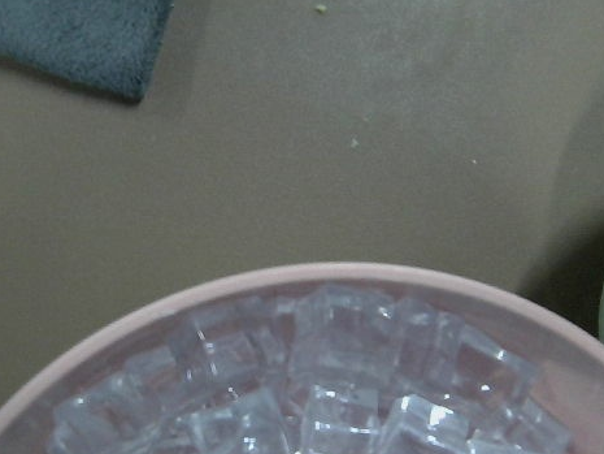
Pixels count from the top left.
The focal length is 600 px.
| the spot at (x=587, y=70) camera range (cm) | 23.7 |
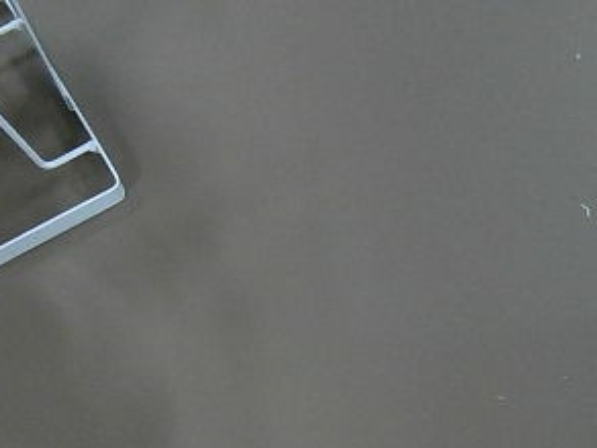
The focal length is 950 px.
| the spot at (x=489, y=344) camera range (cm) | 43.7 |
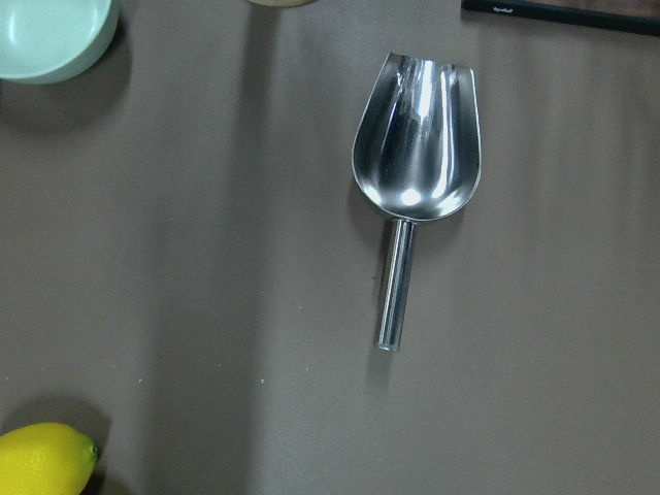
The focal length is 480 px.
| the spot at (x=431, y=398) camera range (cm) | 38.2 |
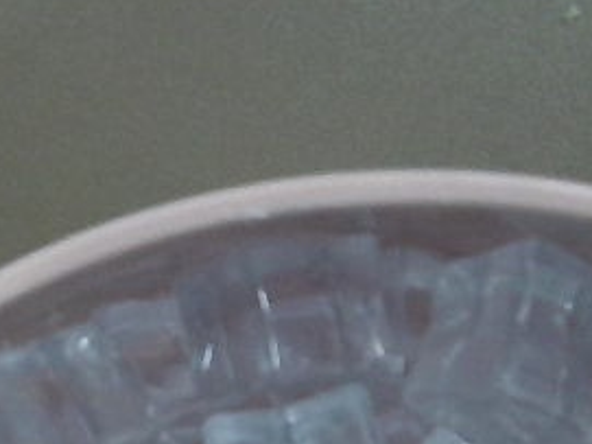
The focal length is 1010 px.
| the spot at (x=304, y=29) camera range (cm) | 20.6 |
